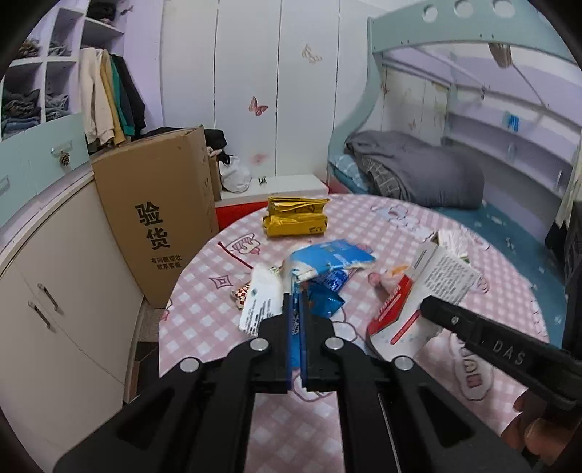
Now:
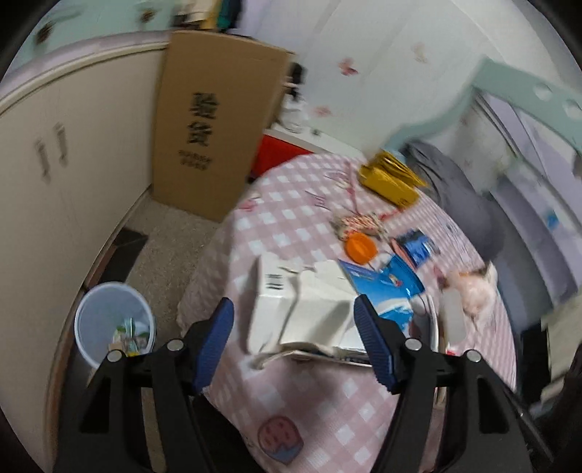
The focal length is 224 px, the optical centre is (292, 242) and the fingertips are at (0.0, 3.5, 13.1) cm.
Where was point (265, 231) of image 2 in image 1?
[177, 332]
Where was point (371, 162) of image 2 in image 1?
[267, 212]
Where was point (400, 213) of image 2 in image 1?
[320, 239]
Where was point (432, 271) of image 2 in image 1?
[366, 281]
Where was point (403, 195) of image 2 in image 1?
[309, 225]
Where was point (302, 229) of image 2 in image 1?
[206, 316]
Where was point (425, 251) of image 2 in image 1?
[340, 275]
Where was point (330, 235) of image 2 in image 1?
[232, 310]
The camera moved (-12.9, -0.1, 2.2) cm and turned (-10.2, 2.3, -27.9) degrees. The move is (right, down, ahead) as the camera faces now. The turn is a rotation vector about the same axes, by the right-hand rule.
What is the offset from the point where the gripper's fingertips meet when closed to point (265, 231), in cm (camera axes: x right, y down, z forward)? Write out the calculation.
Same point in image 1: (177, 332)
Lens distortion: too large to triangulate
Estimated depth ≈ 18.1 cm
Right of the camera = (x − centre x) × depth ÷ focal length = (265 − 292) × 18.1 ÷ 224 = -2.2 cm
Down from the camera = (y − centre y) × depth ÷ focal length = (231 − 242) × 18.1 ÷ 224 = -0.9 cm
Offset = (right, down, depth) − fingertips = (-2.2, -0.9, 18.1) − (0.0, 3.5, 13.1) = (-2.2, -4.4, 5.0) cm
Would closing now pinch that exact spot? no
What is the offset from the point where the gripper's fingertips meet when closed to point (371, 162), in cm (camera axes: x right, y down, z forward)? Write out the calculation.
Same point in image 1: (267, 212)
Lens distortion: too large to triangulate
Estimated depth ≈ 30.9 cm
Right of the camera ≈ 12.0 cm
Down from the camera ≈ -12.1 cm
Offset = (right, down, depth) − fingertips = (12.0, -12.1, 30.9) − (0.0, 3.5, 13.1) = (12.0, -15.6, 17.8) cm
Would closing now pinch that exact spot? no
